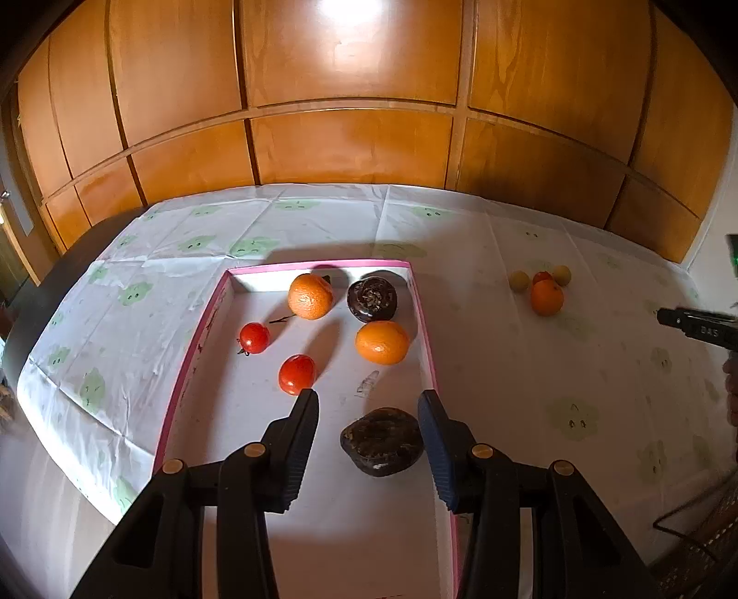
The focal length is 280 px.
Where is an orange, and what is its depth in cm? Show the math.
Pixel: (383, 342)
Opposite edges: (357, 333), (407, 350)
Size in the image = √((407 - 357)² + (350 - 333)²) = 53 px
Real size ≈ 3.9 cm
Depth = focal length · real size / size in the image = 280 · 3.9 / 53 = 20.6 cm
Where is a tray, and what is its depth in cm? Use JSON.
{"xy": [357, 535], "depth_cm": 13.8}
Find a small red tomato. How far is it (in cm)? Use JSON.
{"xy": [298, 369], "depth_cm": 19.3}
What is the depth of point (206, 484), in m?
0.063
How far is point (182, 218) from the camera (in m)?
0.416
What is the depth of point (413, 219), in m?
0.378
